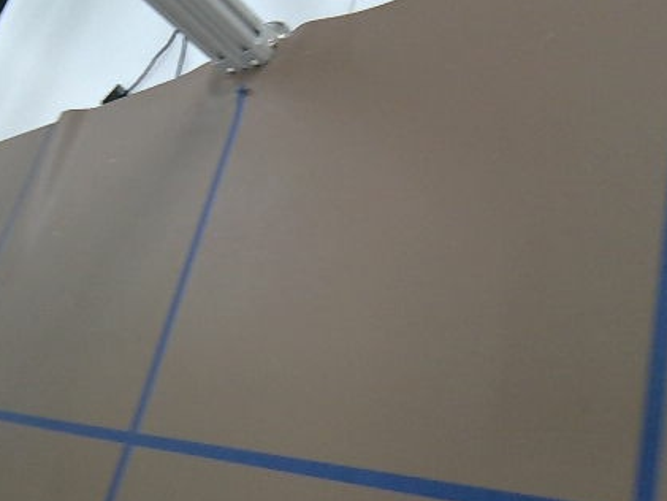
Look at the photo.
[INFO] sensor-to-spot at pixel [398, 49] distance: 62.7cm
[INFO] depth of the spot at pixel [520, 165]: 49.7cm
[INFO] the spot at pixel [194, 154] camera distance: 70.0cm
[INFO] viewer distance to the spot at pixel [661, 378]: 38.1cm
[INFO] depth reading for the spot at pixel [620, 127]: 45.8cm
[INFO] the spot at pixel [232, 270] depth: 65.6cm
